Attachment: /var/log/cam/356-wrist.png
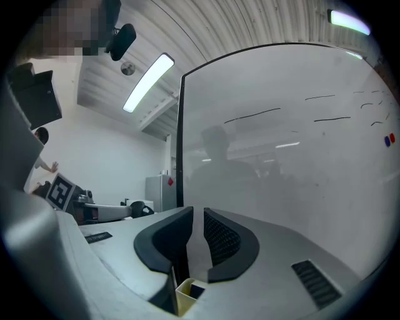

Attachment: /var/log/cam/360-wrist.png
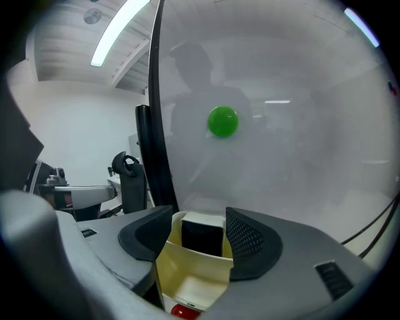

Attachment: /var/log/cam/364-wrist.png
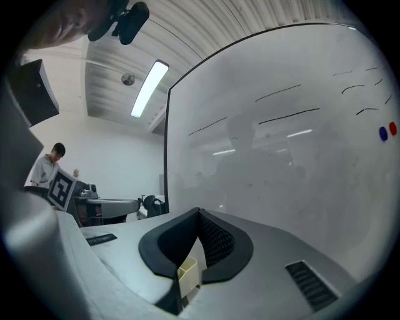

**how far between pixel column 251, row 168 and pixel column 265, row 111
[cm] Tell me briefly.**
12.8 centimetres

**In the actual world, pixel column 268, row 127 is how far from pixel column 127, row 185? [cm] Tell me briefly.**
About 267.7 centimetres.

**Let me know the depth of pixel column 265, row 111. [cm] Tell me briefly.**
16.7 centimetres, roughly.

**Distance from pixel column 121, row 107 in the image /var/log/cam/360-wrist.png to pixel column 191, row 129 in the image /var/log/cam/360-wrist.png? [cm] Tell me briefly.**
They're about 271.3 centimetres apart.

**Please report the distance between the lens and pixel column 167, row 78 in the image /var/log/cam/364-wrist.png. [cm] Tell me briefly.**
136.9 centimetres from the camera.

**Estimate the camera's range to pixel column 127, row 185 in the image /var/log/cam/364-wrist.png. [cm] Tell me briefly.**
It's 191.9 centimetres away.

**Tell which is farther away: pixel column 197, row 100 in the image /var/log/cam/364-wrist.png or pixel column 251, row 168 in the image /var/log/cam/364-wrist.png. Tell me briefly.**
That would be pixel column 197, row 100 in the image /var/log/cam/364-wrist.png.

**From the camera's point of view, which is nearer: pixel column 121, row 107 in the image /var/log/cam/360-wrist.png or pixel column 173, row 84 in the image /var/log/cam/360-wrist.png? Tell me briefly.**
The nearer one is pixel column 173, row 84 in the image /var/log/cam/360-wrist.png.

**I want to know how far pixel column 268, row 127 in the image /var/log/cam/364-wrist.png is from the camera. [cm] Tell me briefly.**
The depth is 16.1 centimetres.

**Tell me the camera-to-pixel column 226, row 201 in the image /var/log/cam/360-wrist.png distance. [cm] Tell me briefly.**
The camera is 10.7 centimetres from pixel column 226, row 201 in the image /var/log/cam/360-wrist.png.

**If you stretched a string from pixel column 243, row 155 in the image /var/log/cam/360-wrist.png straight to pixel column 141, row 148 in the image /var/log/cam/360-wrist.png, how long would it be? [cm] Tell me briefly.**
I'd say 13.0 centimetres.

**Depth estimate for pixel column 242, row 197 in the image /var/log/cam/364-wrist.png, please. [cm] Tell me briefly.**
It's about 17.4 centimetres away.

